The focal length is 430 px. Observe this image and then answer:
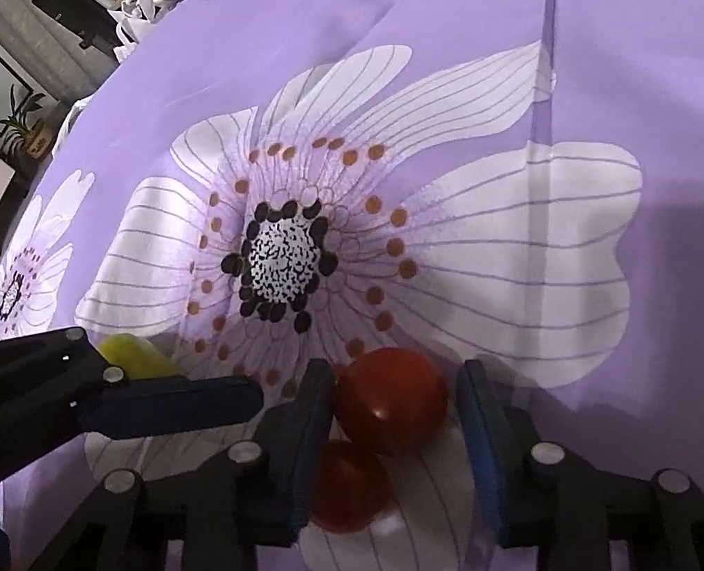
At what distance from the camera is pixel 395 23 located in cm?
21.3

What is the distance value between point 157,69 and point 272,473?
394 millimetres

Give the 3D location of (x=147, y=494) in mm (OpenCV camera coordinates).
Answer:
(-42, 42, 71)

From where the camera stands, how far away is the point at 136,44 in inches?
22.50

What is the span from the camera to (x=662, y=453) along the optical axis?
79mm

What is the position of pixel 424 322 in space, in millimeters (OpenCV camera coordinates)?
(22, 11, 130)

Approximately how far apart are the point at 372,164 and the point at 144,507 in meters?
0.12

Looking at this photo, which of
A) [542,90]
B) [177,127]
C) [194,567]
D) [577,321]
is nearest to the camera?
[194,567]

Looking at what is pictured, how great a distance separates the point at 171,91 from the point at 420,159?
25.9cm

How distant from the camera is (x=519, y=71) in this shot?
13.9 centimetres

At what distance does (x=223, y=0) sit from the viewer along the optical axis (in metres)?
0.37

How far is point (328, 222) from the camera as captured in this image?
0.490ft

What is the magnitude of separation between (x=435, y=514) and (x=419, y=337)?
0.181 ft

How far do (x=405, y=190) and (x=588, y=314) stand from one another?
6.8 centimetres

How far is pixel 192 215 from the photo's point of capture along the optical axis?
0.18 meters

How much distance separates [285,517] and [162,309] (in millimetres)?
141

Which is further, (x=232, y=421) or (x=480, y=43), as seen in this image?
(x=480, y=43)

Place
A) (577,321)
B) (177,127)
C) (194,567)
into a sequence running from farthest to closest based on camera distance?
1. (177,127)
2. (577,321)
3. (194,567)

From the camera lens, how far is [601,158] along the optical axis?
0.335 ft

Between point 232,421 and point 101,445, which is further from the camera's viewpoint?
point 101,445

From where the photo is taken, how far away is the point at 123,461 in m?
0.16

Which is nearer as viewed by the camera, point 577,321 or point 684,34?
point 577,321

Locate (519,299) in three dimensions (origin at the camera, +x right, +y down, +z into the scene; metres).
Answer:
(0.046, 0.004, 0.112)
